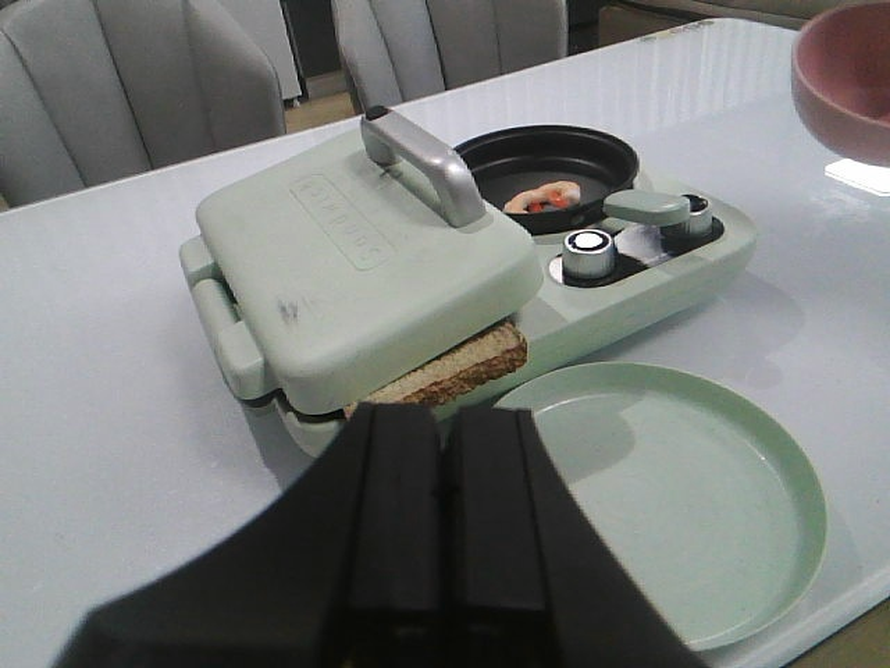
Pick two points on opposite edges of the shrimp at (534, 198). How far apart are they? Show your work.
Real size ≈ 5.7 cm
Opposite edges: (507, 203), (578, 192)
Apparent size = √((578 - 507)² + (203 - 192)²) = 72 px
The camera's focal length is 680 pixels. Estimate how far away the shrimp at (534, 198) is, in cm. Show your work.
Distance from the camera = focal length · real size / apparent size = 680 · 5.7 / 72 = 53.8 cm
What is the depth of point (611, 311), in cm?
42.7
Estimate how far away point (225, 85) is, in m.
1.20
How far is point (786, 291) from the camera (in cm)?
51.3
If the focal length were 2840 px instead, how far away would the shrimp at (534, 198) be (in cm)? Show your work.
Distance from the camera = focal length · real size / apparent size = 2840 · 5.7 / 72 = 224.8 cm
